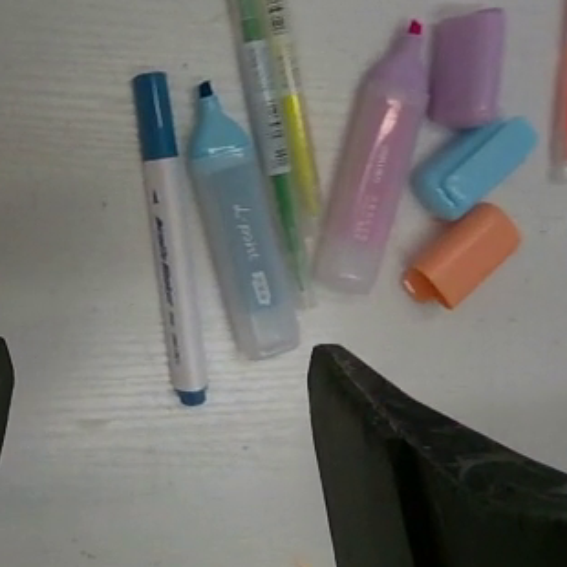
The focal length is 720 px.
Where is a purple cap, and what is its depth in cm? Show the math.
Pixel: (465, 66)
Opposite edges: (462, 129), (469, 12)
Span in the image = sqrt((469 - 462)^2 + (129 - 12)^2) = 117 px
True span: about 4.2 cm
Depth = focal length * true span / span in the image = 720 * 4.2 / 117 = 25.8 cm
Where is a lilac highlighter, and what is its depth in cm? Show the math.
Pixel: (370, 169)
Opposite edges: (339, 292), (412, 18)
Span in the image = sqrt((412 - 339)^2 + (292 - 18)^2) = 284 px
True span: about 10.6 cm
Depth = focal length * true span / span in the image = 720 * 10.6 / 284 = 26.9 cm
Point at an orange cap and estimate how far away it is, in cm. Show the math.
Pixel: (461, 255)
Opposite edges: (413, 299), (505, 213)
Span in the image = sqrt((505 - 413)^2 + (299 - 213)^2) = 126 px
True span: about 4.7 cm
Depth = focal length * true span / span in the image = 720 * 4.7 / 126 = 26.9 cm
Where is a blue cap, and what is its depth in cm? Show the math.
Pixel: (472, 165)
Opposite edges: (422, 206), (525, 118)
Span in the image = sqrt((525 - 422)^2 + (206 - 118)^2) = 135 px
True span: about 4.9 cm
Depth = focal length * true span / span in the image = 720 * 4.9 / 135 = 26.1 cm
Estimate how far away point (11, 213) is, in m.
0.26
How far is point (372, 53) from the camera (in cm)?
27.2
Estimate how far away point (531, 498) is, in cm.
6.8
